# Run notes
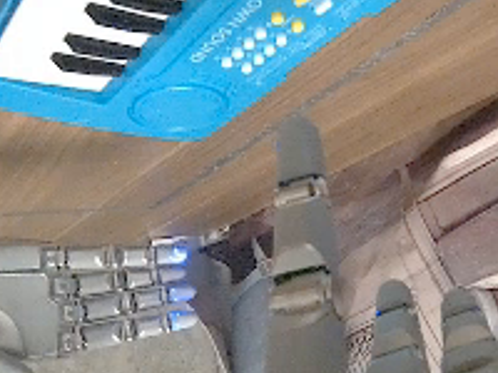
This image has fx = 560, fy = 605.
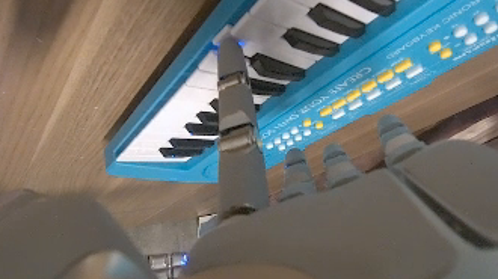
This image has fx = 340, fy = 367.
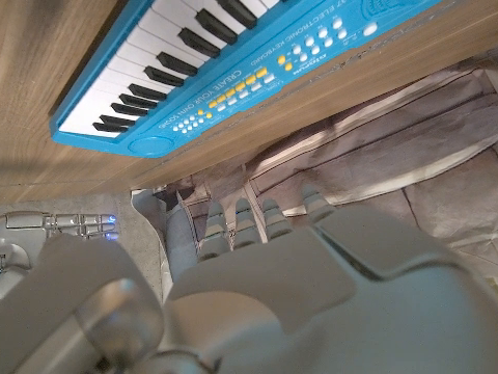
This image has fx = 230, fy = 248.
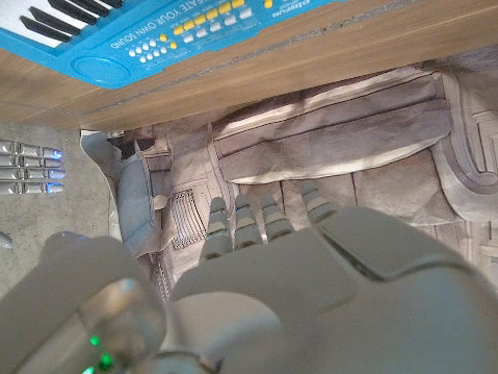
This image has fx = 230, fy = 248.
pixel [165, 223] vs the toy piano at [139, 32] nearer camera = toy piano at [139, 32]
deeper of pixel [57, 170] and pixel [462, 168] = pixel [462, 168]
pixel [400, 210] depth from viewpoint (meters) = 0.591
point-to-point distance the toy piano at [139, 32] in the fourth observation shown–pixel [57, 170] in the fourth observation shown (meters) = 0.301
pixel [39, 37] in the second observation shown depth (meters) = 0.185
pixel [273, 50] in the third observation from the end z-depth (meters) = 0.183
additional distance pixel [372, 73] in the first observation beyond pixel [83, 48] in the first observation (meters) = 0.217
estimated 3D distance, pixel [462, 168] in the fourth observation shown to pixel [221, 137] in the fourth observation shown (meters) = 0.560
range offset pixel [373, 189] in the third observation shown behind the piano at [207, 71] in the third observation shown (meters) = 0.421
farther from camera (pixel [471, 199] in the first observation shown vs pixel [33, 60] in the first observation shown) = pixel [471, 199] in the first observation shown
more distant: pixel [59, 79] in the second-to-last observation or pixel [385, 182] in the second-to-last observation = pixel [385, 182] in the second-to-last observation
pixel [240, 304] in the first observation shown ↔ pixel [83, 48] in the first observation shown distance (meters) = 0.752
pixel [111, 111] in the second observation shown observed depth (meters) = 0.279
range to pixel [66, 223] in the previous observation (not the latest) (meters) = 0.368
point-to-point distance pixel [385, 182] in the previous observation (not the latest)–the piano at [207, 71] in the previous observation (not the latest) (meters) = 0.553
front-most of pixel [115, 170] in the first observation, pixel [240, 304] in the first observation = pixel [115, 170] in the first observation
